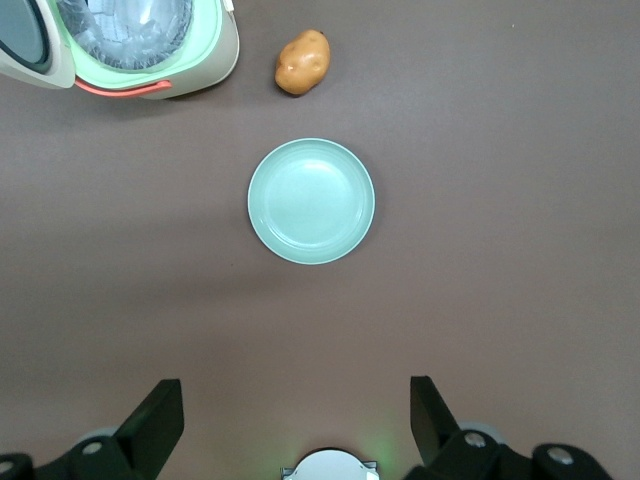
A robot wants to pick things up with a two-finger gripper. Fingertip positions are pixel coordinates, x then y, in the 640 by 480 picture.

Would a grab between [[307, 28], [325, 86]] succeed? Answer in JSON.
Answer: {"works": true}

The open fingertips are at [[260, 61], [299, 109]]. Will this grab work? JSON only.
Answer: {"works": false, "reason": "slips"}

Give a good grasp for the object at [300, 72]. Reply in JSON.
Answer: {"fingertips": [[284, 40], [322, 89]]}

